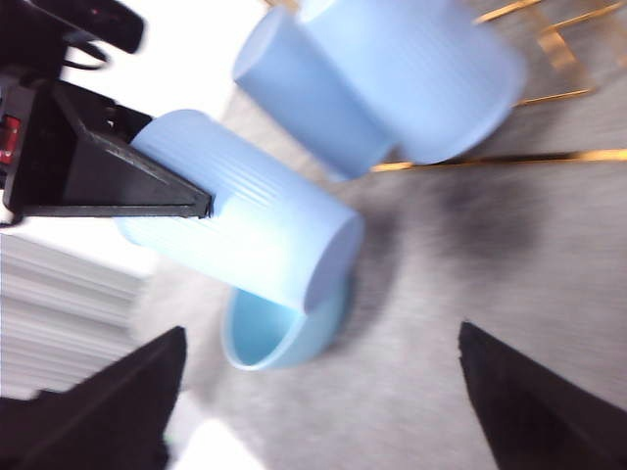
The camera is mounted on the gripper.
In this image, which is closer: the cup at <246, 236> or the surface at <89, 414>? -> the surface at <89, 414>
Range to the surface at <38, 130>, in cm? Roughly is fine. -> 18 centimetres
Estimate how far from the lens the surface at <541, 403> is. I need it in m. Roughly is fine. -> 0.08 metres
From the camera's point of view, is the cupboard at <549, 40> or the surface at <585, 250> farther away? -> the cupboard at <549, 40>
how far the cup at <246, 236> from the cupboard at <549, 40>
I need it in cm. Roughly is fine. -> 23 centimetres
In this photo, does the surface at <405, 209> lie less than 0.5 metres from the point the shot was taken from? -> yes
